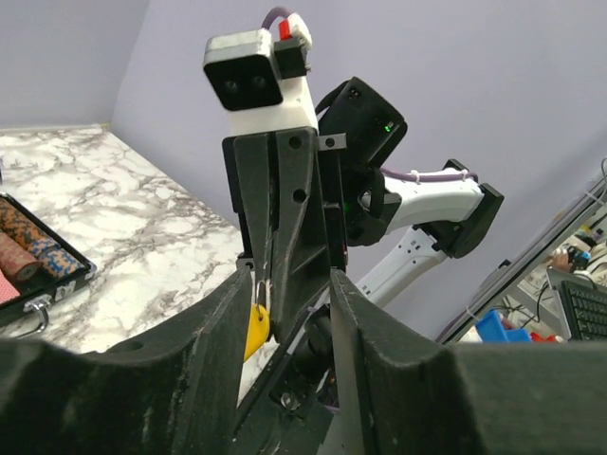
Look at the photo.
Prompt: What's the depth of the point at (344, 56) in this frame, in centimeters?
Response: Close to 76.9 centimeters.

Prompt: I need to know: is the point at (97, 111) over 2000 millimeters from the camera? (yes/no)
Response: no

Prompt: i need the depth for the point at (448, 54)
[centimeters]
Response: 70.6 centimeters or so.

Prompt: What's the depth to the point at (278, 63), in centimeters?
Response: Around 22.3 centimeters.

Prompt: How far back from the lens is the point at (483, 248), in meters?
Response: The point at (483, 248) sits about 0.806 meters away.

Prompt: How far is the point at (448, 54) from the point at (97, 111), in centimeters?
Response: About 85.7 centimeters apart.

